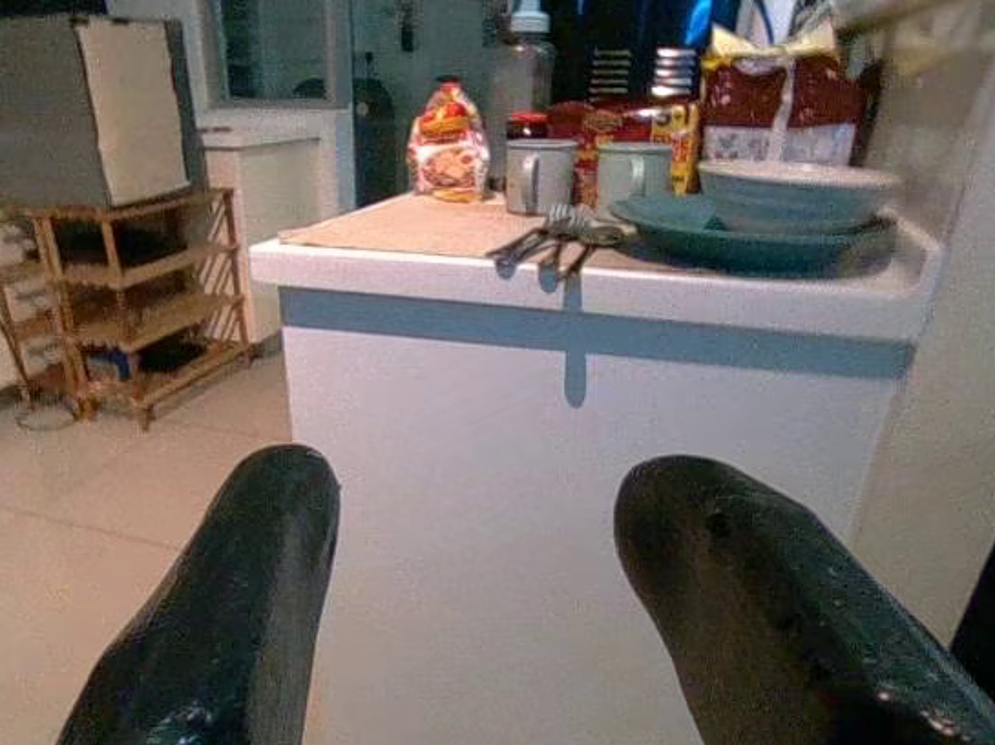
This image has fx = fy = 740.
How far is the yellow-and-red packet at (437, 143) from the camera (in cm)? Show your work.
Actual size: about 9.6 cm
Opposite edges: (408, 148), (484, 136)
Size in the image = sqrt((484 - 408)^2 + (148 - 136)^2) = 77 px
Distance = focal length * actual size / size in the image = 740 * 9.6 / 77 = 92.3 cm
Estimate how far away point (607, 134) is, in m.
0.86
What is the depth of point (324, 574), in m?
0.10
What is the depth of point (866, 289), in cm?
51.1
